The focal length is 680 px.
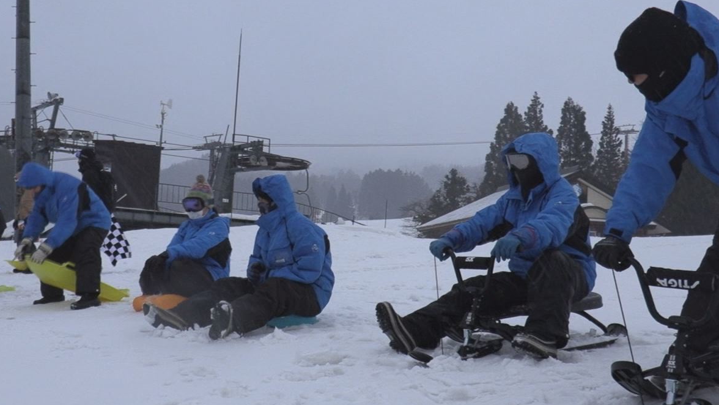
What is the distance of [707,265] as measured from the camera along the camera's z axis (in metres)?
3.41

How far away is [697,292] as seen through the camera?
308 centimetres

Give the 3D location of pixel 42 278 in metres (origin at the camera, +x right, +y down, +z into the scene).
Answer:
(-3.08, 0.75, 6.33)

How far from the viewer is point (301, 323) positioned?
509 centimetres

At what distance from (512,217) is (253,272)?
199cm

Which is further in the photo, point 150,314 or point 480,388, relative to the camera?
point 150,314

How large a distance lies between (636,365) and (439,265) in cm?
720

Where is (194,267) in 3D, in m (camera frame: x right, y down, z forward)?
(-1.41, 0.56, 5.70)

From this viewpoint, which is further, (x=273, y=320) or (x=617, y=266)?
(x=273, y=320)

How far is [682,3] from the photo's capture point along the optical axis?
9.95 ft

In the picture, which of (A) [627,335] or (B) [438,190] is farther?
(B) [438,190]

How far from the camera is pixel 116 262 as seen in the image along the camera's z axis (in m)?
9.96

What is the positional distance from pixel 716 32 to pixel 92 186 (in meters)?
8.38

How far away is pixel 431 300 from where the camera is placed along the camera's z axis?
6.62 metres

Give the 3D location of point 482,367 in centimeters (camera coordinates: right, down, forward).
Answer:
(64, 87, 368)

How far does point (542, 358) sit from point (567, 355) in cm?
24

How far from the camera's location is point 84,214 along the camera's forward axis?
638cm

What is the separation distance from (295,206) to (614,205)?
256 cm

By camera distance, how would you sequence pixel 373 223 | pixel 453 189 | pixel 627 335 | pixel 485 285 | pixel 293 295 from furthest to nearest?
1. pixel 453 189
2. pixel 373 223
3. pixel 293 295
4. pixel 485 285
5. pixel 627 335

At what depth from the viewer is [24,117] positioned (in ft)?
35.8

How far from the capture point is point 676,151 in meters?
3.20

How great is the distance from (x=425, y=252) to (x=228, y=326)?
8.42 metres

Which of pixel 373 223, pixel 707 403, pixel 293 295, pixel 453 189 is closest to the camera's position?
pixel 707 403
